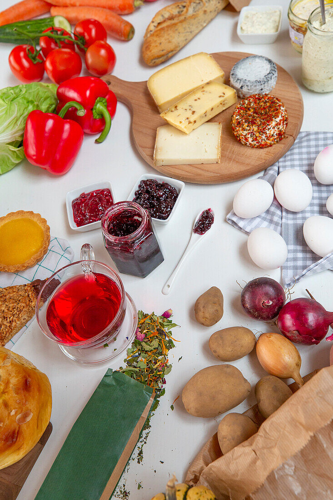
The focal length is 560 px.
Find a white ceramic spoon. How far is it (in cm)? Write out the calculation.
Location: (186, 253)
Endpoints: (164, 294), (211, 209)
Apparent span = √((211 - 164)² + (294 - 209)²) = 97 px
True span ≈ 12.7 cm
Depth = focal length · true span / apparent span = 560 · 12.7 / 97 = 73.3 cm
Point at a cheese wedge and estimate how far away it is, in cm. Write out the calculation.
Location: (183, 79)
Endpoints: (151, 94), (216, 62)
Apparent span = √((216 - 151)² + (94 - 62)²) = 72 px
True span ≈ 10.8 cm
Depth = focal length · true span / apparent span = 560 · 10.8 / 72 = 84.0 cm
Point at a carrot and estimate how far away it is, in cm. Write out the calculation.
Location: (98, 15)
Endpoints: (51, 7), (133, 30)
Apparent span = √((133 - 51)² + (30 - 7)²) = 85 px
True span ≈ 14.7 cm
Depth = focal length · true span / apparent span = 560 · 14.7 / 85 = 96.8 cm
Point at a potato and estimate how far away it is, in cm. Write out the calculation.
Location: (215, 391)
Endpoints: (183, 403), (245, 378)
Apparent span = √((245 - 183)² + (403 - 378)²) = 67 px
True span ≈ 7.3 cm
Depth = focal length · true span / apparent span = 560 · 7.3 / 67 = 61.0 cm
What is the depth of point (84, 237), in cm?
77.0
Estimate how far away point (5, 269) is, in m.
0.731
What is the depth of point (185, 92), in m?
0.828
